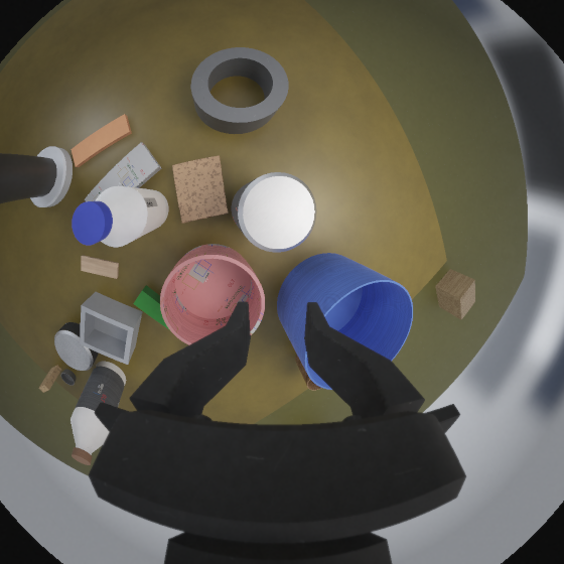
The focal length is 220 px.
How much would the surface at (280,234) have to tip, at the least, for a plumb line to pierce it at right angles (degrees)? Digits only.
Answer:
0
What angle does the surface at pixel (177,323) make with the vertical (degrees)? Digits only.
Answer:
1
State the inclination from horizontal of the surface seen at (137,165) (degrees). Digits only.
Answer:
0
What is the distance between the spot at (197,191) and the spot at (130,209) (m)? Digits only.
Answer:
0.118
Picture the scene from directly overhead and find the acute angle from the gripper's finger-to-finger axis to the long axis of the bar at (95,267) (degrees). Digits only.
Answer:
17
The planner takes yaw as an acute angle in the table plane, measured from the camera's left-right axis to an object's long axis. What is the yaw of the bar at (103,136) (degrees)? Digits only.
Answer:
18
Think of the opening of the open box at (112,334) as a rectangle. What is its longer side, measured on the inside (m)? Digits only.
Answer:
0.070
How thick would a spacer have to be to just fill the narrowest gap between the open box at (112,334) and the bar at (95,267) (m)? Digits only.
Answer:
0.030
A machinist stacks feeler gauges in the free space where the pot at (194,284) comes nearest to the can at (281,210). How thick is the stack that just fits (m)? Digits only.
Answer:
0.026
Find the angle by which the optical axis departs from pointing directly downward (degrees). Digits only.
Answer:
27
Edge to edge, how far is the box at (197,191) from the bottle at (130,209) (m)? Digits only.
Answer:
0.016
